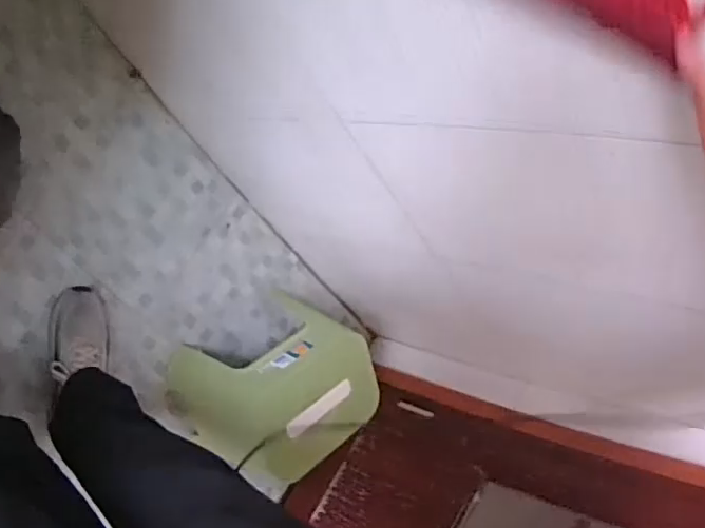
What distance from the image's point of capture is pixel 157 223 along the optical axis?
1.06 meters

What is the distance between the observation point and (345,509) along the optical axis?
1.30 meters

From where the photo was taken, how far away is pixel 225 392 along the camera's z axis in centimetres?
105.3

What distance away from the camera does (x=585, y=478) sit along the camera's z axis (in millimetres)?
1022

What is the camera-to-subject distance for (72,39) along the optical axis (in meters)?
0.89

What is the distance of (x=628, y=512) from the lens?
98.1cm

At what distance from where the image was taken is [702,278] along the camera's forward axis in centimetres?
64.6

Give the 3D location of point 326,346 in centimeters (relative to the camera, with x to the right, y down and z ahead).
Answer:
(-4.6, 14.1, 111.2)

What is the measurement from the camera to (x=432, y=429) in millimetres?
1282

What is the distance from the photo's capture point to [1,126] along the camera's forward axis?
0.76m

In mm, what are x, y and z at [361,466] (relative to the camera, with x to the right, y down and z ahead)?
(11, 435, 1351)

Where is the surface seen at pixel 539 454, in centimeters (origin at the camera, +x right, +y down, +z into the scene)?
(32.7, 34.4, 109.1)
